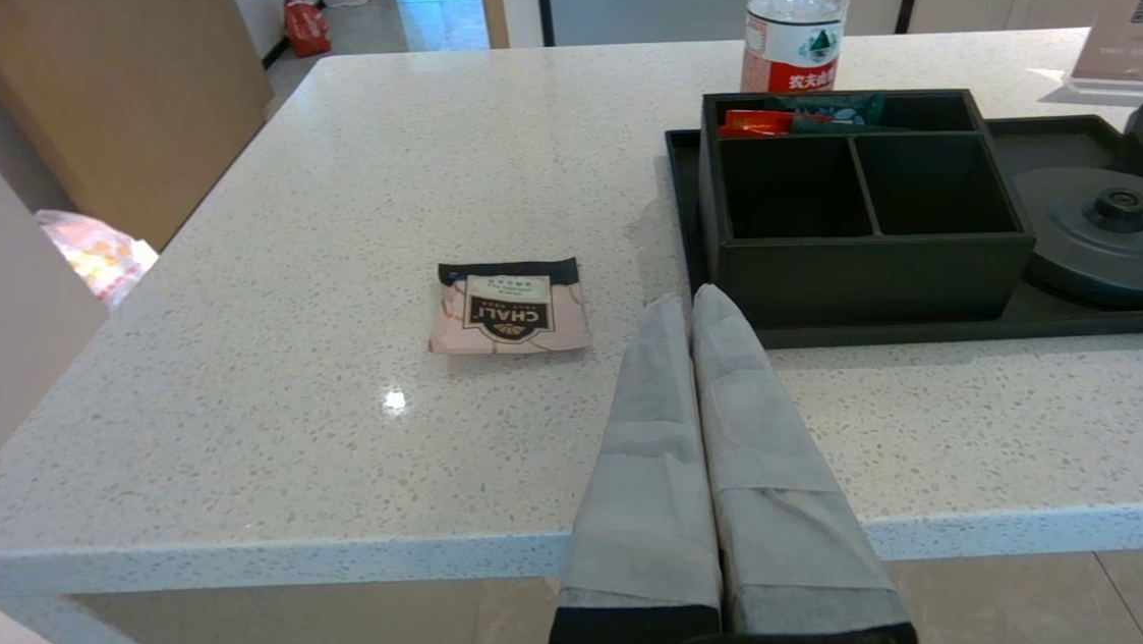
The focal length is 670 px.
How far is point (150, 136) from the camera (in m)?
1.875
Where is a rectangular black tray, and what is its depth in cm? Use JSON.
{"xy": [1039, 142], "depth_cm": 53.5}
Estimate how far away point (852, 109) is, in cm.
40.0
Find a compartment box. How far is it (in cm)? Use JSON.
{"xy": [863, 230], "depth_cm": 35.7}
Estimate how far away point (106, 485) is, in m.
0.324
